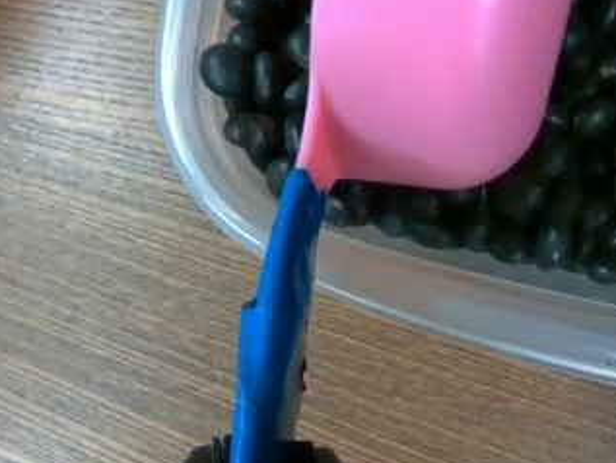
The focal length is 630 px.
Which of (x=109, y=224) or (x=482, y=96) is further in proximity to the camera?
(x=109, y=224)

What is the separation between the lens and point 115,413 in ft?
0.68

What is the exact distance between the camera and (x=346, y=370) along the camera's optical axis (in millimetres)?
189

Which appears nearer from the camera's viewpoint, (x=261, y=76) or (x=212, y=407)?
(x=261, y=76)

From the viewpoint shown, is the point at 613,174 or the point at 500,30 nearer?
the point at 500,30

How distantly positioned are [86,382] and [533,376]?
14.2 centimetres

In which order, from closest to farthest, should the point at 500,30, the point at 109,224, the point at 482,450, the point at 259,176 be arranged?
1. the point at 500,30
2. the point at 259,176
3. the point at 482,450
4. the point at 109,224

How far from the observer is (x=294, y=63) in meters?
0.13

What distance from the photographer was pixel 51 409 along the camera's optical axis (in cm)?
21.2

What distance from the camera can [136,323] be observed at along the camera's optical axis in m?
0.20

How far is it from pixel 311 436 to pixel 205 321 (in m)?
0.05

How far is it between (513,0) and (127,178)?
0.14 m

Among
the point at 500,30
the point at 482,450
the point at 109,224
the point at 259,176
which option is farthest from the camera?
the point at 109,224

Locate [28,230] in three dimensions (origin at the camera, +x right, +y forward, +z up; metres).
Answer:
(-0.098, 0.213, 0.000)

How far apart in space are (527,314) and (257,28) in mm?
74

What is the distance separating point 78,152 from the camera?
0.684 ft

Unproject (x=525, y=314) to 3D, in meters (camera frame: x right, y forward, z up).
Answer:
(0.037, 0.110, -0.014)

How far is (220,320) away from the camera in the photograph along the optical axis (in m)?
0.20

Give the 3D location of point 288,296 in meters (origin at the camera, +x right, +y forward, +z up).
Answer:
(-0.003, 0.083, -0.009)

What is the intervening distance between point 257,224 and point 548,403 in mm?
107

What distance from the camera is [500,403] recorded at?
0.587 feet

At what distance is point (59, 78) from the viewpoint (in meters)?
0.21
